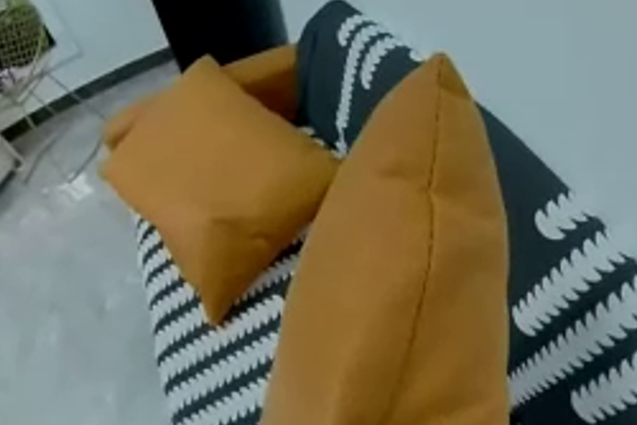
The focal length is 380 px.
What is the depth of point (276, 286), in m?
0.71
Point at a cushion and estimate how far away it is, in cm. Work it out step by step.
Position in the image: (228, 181)
Edge pixels: (163, 235), (273, 115)
Size in the image = √((273 − 163)² + (235 − 115)²) = 163 px
True size ≈ 30.3 cm
Distance = focal length × true size ÷ size in the image = 380 × 30.3 ÷ 163 = 70.6 cm
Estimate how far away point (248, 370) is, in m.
0.63
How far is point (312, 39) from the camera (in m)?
0.84
